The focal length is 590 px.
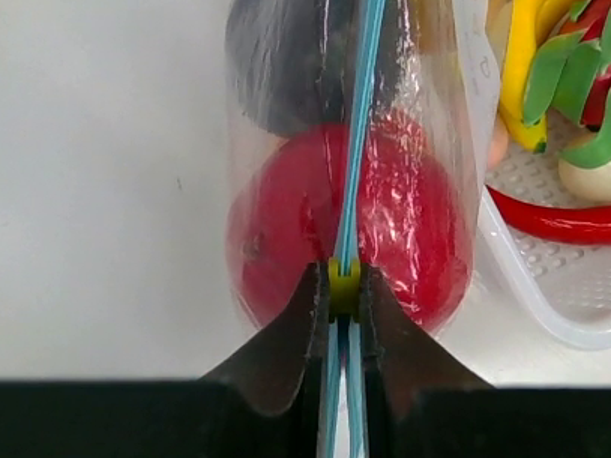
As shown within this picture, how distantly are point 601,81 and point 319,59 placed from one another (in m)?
0.257

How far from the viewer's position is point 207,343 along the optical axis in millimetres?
375

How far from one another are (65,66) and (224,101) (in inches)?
4.45

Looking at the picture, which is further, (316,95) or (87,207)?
(87,207)

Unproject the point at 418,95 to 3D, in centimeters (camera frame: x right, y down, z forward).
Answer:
(3.2, -3.8, 16.1)

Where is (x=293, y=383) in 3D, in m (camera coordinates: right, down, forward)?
(-0.001, 0.021, 0.079)

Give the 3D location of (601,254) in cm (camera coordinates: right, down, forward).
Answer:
(20.7, 1.8, 39.2)

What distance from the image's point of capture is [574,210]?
1.249 feet

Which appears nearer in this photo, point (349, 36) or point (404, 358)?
point (404, 358)

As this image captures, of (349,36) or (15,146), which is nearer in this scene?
(349,36)

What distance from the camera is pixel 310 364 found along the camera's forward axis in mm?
89

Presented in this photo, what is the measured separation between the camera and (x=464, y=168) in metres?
0.176

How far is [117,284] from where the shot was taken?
0.382 metres

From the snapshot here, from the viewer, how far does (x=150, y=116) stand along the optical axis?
0.414 meters

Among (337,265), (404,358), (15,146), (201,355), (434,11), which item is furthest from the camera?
(15,146)

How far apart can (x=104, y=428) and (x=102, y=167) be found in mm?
393

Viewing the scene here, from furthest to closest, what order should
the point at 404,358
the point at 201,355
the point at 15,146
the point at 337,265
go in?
1. the point at 15,146
2. the point at 201,355
3. the point at 337,265
4. the point at 404,358

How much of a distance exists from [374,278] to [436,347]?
0.139ft

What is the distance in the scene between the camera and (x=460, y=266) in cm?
17.3

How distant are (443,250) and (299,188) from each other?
45 millimetres

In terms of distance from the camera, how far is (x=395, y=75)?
158 millimetres

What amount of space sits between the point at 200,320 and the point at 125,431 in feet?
1.159

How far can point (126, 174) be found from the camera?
0.402 m
